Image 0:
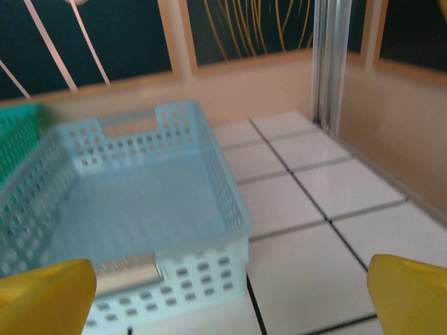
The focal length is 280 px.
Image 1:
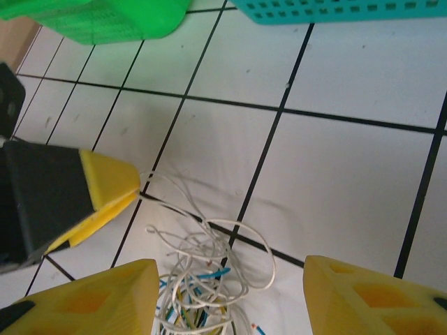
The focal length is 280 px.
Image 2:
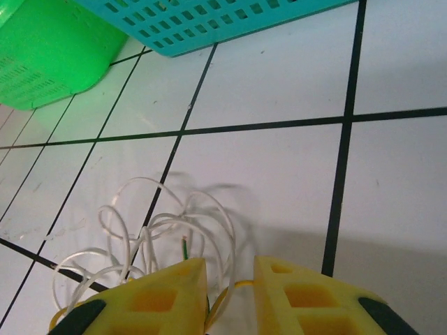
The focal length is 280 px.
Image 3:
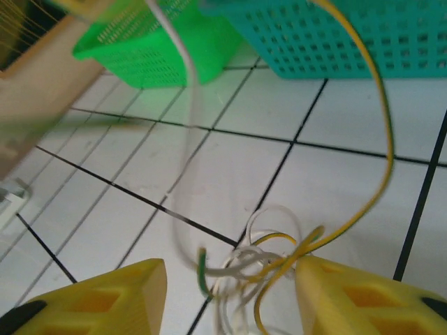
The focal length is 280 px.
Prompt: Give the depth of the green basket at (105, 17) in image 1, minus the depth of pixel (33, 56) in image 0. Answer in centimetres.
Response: -14.2 cm

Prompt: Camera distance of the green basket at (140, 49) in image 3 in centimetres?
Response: about 29.3 cm

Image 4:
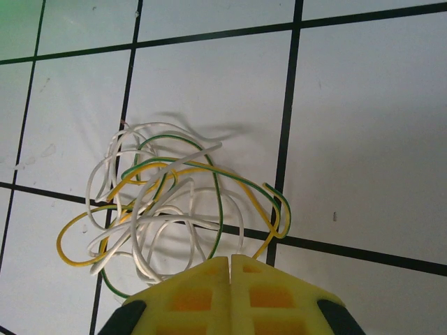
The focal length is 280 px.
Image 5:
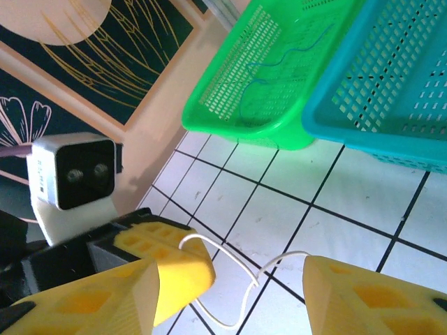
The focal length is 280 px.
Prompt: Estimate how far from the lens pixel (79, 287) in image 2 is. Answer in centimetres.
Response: about 15.4 cm

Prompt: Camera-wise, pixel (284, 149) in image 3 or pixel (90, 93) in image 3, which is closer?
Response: pixel (284, 149) in image 3

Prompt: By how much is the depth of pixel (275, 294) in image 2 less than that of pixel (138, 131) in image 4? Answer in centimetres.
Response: 9.7 cm

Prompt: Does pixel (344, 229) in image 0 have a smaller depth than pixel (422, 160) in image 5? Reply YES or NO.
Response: NO

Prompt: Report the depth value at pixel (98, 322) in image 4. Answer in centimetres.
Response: about 16.0 cm

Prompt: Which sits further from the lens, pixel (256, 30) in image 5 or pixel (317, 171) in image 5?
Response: pixel (256, 30) in image 5

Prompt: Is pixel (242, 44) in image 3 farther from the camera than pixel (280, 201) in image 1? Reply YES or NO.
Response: YES

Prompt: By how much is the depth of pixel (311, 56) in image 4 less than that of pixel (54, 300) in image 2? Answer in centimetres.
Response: 3.9 cm

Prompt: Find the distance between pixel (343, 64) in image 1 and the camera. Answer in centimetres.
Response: about 19.7 cm

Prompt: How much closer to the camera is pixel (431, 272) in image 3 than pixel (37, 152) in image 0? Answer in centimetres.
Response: 18.3 cm

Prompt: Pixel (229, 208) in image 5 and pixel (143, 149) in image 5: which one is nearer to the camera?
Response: pixel (229, 208) in image 5

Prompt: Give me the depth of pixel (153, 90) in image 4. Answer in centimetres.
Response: about 16.1 cm

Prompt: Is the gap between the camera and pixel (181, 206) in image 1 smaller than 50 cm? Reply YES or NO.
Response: YES

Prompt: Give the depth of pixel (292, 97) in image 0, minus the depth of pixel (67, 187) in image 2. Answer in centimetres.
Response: 30.8 cm

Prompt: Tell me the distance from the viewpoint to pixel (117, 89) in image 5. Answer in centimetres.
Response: about 63.8 cm

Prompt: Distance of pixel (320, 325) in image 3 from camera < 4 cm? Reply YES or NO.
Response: NO

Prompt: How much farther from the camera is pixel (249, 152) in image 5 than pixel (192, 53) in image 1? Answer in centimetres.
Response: 19.7 cm

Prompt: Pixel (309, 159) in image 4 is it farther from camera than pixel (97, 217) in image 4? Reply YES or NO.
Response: NO

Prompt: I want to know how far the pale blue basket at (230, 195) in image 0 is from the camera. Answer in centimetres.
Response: about 22.0 cm

